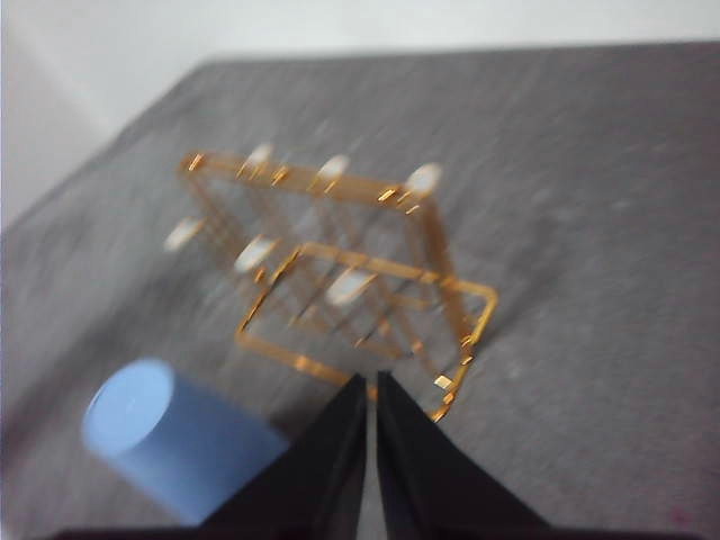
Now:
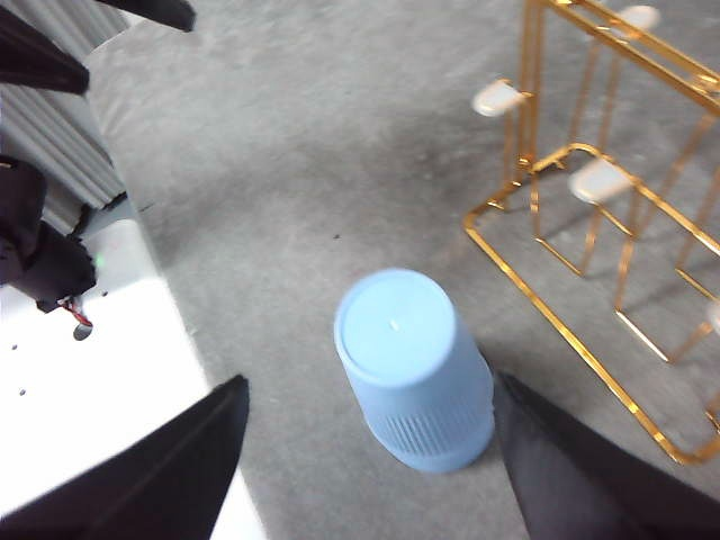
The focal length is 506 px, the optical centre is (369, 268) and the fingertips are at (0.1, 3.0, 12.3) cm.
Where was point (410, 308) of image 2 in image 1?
[138, 388]
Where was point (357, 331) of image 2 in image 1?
[102, 421]
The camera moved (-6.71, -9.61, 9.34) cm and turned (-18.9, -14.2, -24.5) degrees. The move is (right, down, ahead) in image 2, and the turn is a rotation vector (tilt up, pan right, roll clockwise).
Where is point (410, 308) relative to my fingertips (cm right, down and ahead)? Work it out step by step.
In image 1: (138, 388)
Lens distortion: small
Corrected for the turn = (138, 388) rotated by (18.9, 14.2, 24.5) degrees = (281, 147)
Shift in y = 147 - 308 = -161 px
Pixels from centre = 147 - 268 = -121 px
Depth = (focal length * move down - pixels from centre * move ahead) / shift = (506 * (-9.61) - (-121) * 9.34) / (-161) = (-4862.66 - (-1130.14)) / (-161) = -3732.52 / (-161) = 23.2 cm
Right of the camera = (x - centre x) * depth / focal length = (410 - 369) * 23.2 / 506 = 1.9 cm
Down from the camera = (y - centre y) * depth / focal length = (308 - 268) * 23.2 / 506 = 1.8 cm
From the fingertips = (right, down, depth) - fingertips = (1.9, 1.8, 23.2) - (0.1, 3.0, 12.3) = (1.8, -1.2, 10.9) cm
Is that point where the fingertips would close? no
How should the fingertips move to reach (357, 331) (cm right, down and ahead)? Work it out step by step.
In image 1: (102, 421)
Lens distortion: small
Corrected for the turn = (102, 421) rotated by (18.9, 14.2, 24.5) degrees = (245, 162)
Shift in y = 162 - 331 = -169 px
Pixels from centre = 162 - 268 = -106 px
Depth = (focal length * move down - pixels from centre * move ahead) / shift = (506 * (-9.61) - (-106) * 9.34) / (-169) = (-4862.66 - (-990.04)) / (-169) = -3872.62 / (-169) = 22.9 cm
Right of the camera = (x - centre x) * depth / focal length = (357 - 369) * 22.9 / 506 = -0.5 cm
Down from the camera = (y - centre y) * depth / focal length = (331 - 268) * 22.9 / 506 = 2.9 cm
From the fingertips = (right, down, depth) - fingertips = (-0.5, 2.9, 22.9) - (0.1, 3.0, 12.3) = (-0.6, -0.1, 10.6) cm
Is that point where the fingertips would close? no
